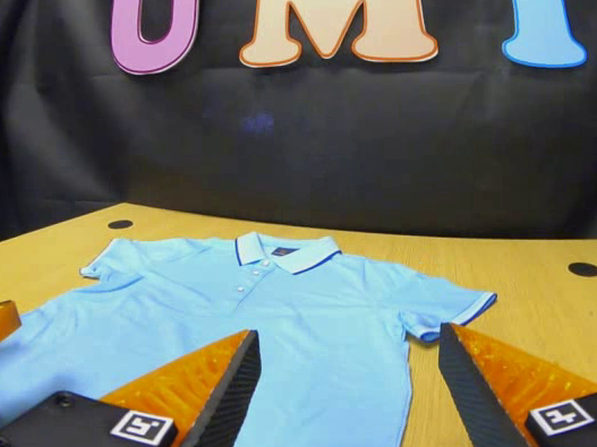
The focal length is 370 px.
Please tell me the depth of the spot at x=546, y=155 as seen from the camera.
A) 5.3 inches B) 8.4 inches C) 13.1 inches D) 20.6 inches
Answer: D) 20.6 inches
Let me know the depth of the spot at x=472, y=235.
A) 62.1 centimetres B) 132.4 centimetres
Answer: A) 62.1 centimetres
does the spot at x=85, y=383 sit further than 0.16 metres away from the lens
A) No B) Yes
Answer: B) Yes
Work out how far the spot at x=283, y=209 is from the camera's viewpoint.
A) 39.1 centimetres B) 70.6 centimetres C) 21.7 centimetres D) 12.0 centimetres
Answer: B) 70.6 centimetres
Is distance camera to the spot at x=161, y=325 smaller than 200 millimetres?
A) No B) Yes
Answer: A) No
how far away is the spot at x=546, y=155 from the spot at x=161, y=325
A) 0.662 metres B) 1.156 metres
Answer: A) 0.662 metres
